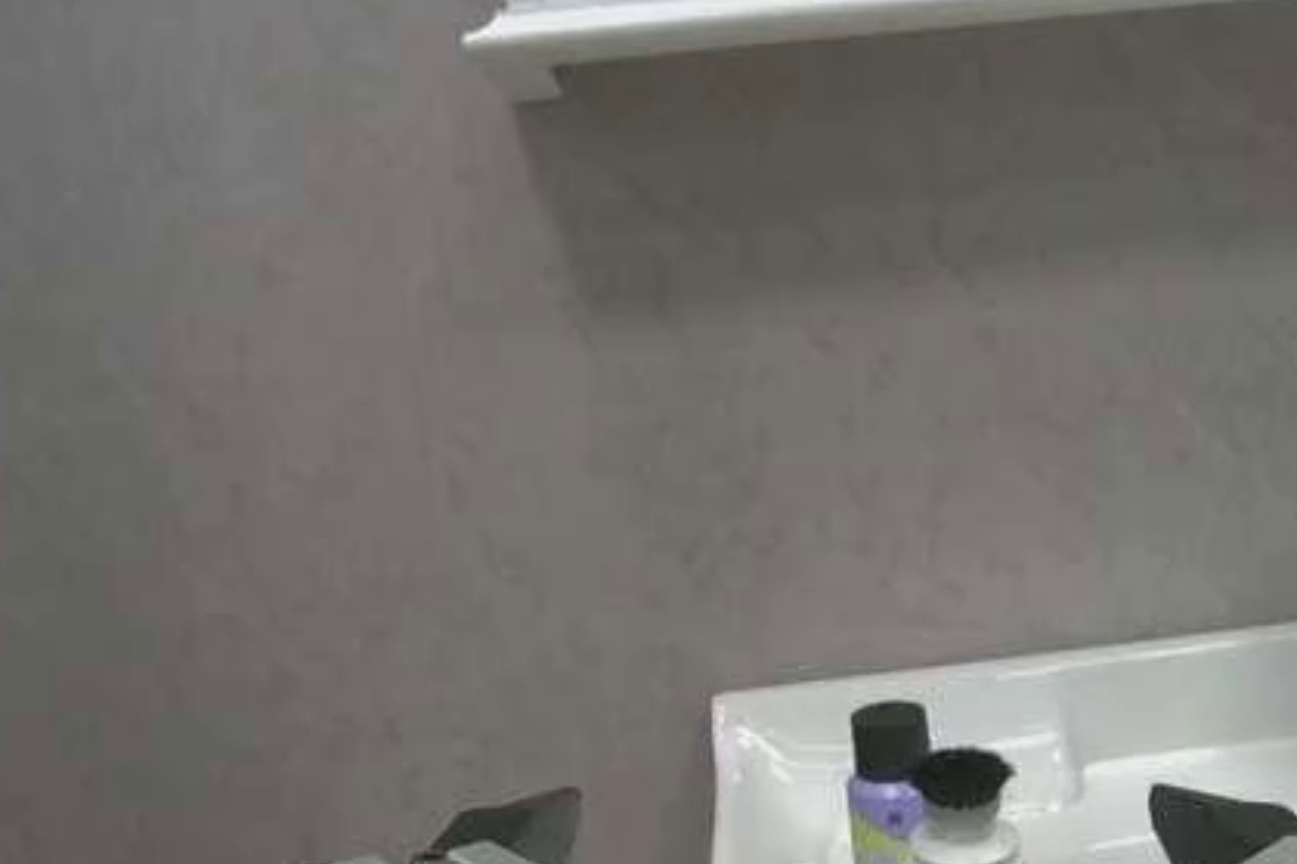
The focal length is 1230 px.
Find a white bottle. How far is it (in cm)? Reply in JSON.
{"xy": [967, 862], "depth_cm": 39.0}
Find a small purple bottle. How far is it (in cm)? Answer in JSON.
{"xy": [893, 732], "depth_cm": 52.3}
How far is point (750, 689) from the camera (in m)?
0.76
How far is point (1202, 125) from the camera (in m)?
0.72
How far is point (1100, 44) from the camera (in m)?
0.70
